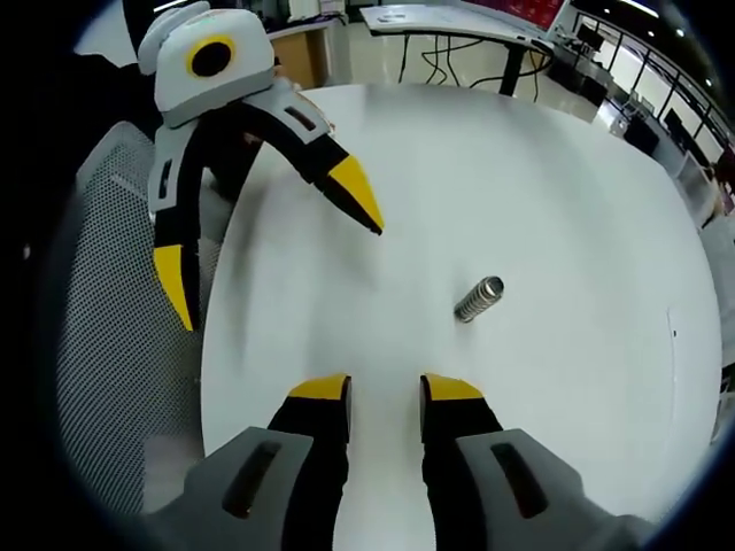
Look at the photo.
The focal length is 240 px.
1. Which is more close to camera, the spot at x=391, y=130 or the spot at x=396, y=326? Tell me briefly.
The spot at x=396, y=326, it seems.
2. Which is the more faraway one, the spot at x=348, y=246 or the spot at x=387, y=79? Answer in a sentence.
The spot at x=387, y=79 is the farther one.
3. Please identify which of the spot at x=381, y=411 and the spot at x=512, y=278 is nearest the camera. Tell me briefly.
Going with the spot at x=381, y=411.
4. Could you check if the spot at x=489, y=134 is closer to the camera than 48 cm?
yep
